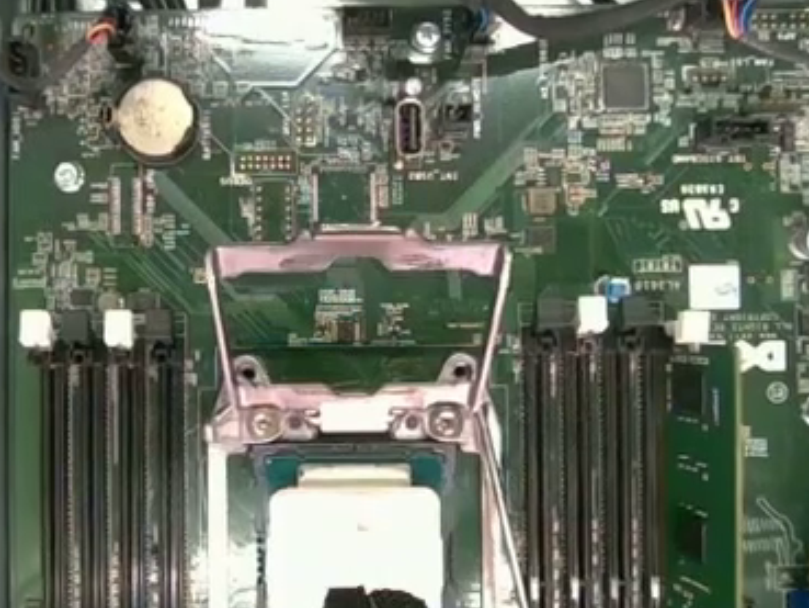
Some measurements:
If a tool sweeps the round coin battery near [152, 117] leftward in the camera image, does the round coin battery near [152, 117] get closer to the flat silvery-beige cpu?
no
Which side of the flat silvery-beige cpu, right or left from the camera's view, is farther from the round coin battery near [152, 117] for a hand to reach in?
right
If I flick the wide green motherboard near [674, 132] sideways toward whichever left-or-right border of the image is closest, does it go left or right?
right
